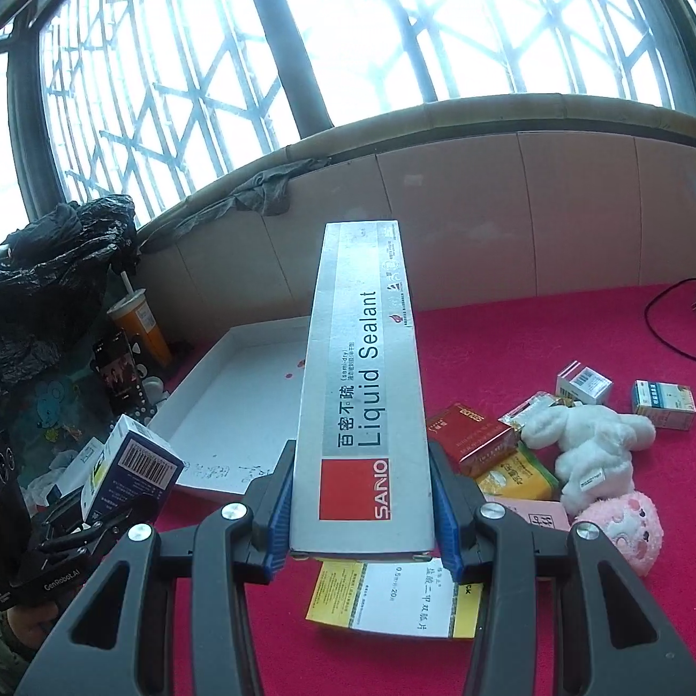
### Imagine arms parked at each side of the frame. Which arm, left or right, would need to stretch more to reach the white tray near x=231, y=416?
right

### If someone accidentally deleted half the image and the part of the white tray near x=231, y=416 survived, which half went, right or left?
right

